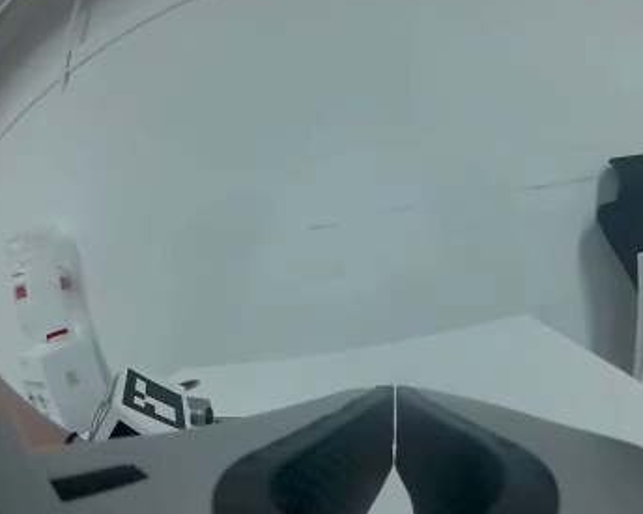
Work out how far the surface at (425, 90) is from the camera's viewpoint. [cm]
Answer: Estimated at 76.8 cm.
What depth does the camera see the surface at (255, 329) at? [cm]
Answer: I'd estimate 96.6 cm.
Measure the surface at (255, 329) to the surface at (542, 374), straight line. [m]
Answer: Approximately 0.850 m.
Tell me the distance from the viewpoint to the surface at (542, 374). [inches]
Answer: Around 12.1 in.
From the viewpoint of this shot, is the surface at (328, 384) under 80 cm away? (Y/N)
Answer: Y
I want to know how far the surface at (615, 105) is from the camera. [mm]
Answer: That's 585 mm.
